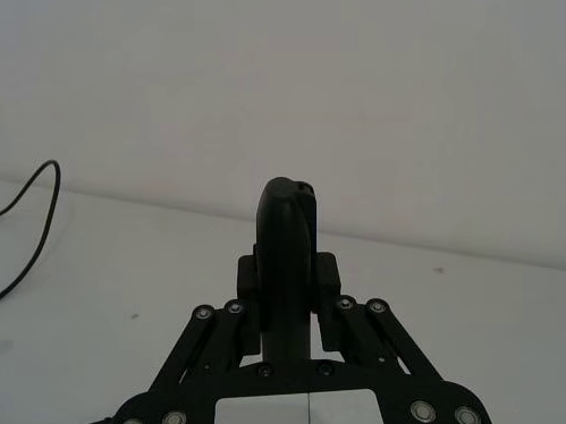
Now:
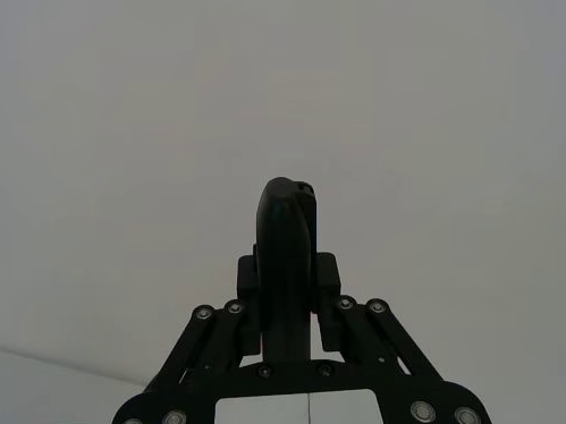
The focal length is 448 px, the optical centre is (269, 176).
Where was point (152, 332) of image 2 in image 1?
[53, 128]
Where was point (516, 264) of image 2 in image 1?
[442, 44]
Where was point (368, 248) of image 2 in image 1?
[290, 25]
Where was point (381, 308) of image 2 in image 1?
on the gripper
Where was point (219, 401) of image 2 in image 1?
on the gripper
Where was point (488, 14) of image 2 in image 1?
out of view
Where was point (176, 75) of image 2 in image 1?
out of view
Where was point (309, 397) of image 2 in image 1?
on the gripper
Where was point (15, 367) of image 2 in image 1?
out of view
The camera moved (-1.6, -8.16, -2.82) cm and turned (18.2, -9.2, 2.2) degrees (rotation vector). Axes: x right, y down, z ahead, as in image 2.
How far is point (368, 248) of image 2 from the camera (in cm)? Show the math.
Match in image 1: (290, 25)
Lens distortion: small
Without the rotation = (290, 25) rotated by (-18.2, 9.2, -2.2) degrees = (358, 169)
Shift in y = 169 − 248 = -79 px
Pixels from centre = 169 − 176 = -7 px
Depth = (focal length × move down − pixels from centre × move ahead) / shift = (448 × (-8.16) − (-7) × (-2.82)) / (-79) = (-3655.68 − 19.74) / (-79) = -3675.42 / (-79) = 46.5 cm
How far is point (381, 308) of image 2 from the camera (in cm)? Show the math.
Match in image 1: it moves with the camera, so can't triangulate
Depth by eye ≈ 14.5 cm
